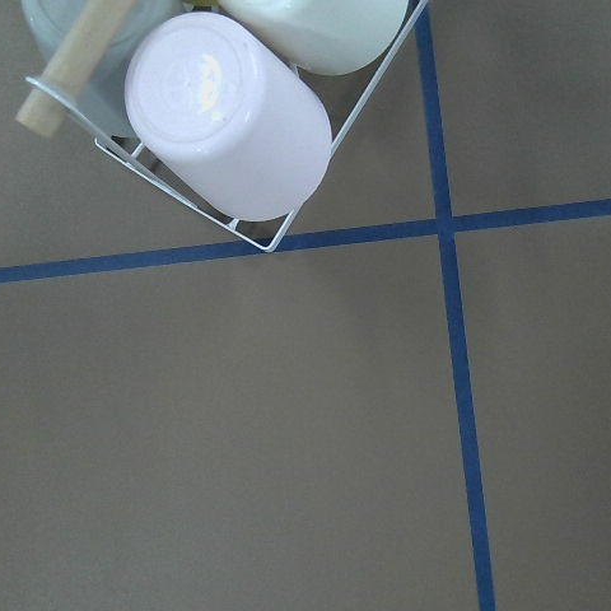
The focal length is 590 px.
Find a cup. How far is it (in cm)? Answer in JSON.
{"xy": [219, 108], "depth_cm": 22.1}
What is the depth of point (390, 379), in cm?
37.2
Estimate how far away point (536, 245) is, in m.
0.368
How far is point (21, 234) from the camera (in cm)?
39.6
